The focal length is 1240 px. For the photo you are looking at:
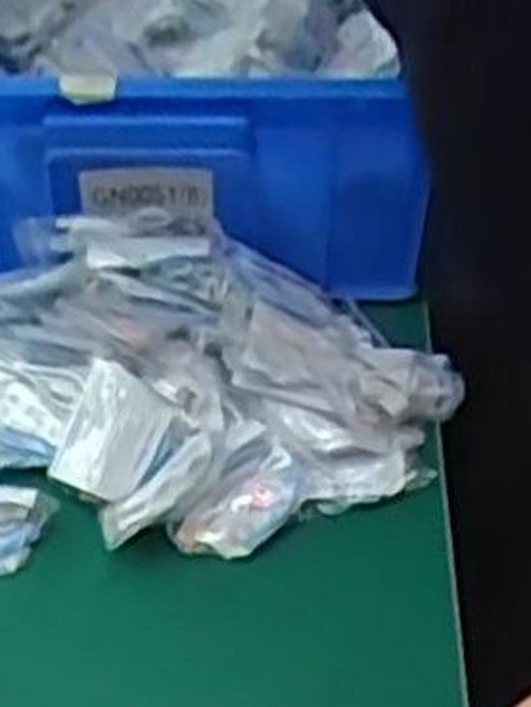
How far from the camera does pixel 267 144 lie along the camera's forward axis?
701 mm

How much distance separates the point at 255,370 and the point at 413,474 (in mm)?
103

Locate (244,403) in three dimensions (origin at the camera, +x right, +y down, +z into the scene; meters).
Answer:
(-0.012, 0.028, 0.689)

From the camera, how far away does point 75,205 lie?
0.733 m

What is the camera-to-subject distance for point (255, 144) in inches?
27.45

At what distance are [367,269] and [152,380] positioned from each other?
0.162 m

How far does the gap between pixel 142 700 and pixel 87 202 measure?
11.58 inches

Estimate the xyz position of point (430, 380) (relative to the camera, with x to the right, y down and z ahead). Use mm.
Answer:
(95, 16, 725)

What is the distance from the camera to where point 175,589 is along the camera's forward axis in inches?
26.05

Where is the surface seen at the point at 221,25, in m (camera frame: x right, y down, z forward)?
(-0.030, -0.219, 0.856)

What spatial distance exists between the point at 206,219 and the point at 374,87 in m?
0.132

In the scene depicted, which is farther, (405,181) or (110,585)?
(405,181)

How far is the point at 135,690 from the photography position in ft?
2.179

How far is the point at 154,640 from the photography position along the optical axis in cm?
66.2

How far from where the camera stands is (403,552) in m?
0.688

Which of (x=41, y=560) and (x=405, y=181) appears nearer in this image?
(x=41, y=560)

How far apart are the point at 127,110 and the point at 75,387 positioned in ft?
0.503

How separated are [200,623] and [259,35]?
0.402 metres

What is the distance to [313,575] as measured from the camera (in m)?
0.675

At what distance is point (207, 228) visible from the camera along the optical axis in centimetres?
75.7
